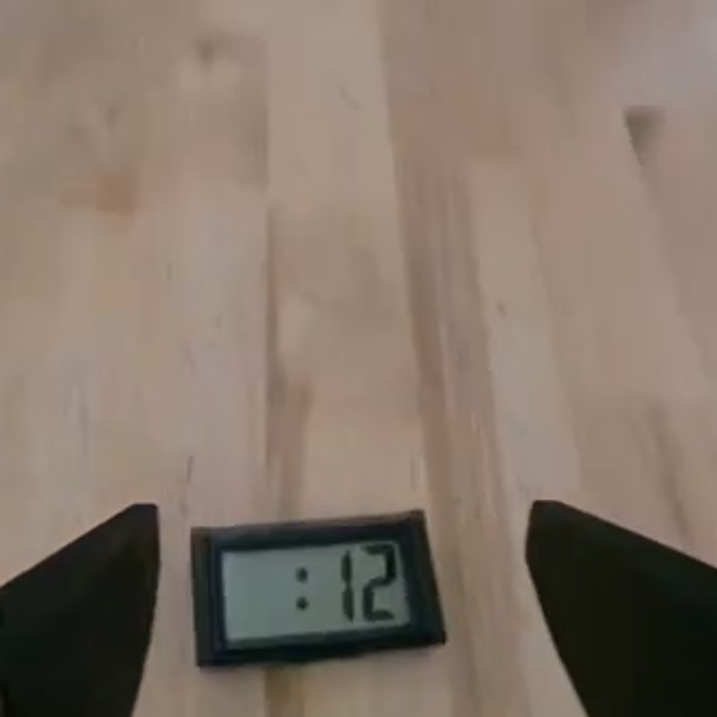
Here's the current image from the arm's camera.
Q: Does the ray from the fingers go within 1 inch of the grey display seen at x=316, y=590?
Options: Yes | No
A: No
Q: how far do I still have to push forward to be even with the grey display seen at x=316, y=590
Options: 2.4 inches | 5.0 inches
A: 2.4 inches
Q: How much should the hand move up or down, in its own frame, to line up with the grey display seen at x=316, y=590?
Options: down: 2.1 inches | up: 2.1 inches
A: down: 2.1 inches
